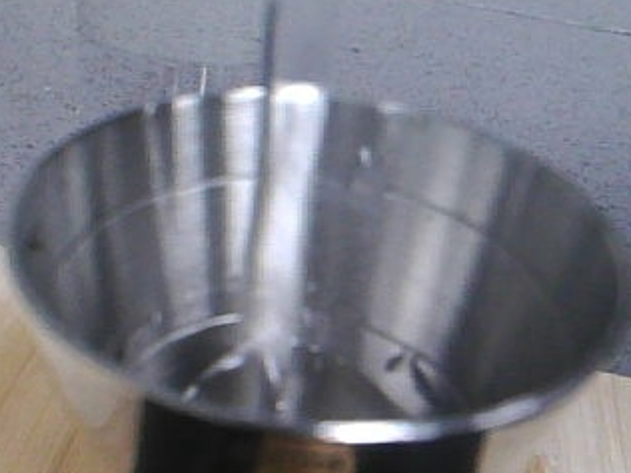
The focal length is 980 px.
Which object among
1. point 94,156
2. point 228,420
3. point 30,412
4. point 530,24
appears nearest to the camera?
point 228,420

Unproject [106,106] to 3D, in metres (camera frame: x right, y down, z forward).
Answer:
(-0.093, -0.058, 0.439)

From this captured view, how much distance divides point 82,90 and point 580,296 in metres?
0.40

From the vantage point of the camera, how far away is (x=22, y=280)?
2.74 inches

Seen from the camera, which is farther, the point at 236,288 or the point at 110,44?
the point at 110,44

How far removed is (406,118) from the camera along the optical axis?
0.09 metres

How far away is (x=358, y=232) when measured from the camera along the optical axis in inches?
3.83

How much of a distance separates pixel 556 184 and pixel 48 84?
1.297ft

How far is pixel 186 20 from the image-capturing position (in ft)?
1.80

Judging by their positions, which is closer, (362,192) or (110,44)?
(362,192)

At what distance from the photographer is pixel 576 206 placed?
0.08m

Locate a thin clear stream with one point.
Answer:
[296, 16]

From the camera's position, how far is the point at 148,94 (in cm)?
45.9

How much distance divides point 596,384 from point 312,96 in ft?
0.73

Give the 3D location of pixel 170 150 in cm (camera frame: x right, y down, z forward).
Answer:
(-1.3, -0.8, 8.8)

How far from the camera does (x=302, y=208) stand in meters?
0.10

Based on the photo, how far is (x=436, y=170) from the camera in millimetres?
94
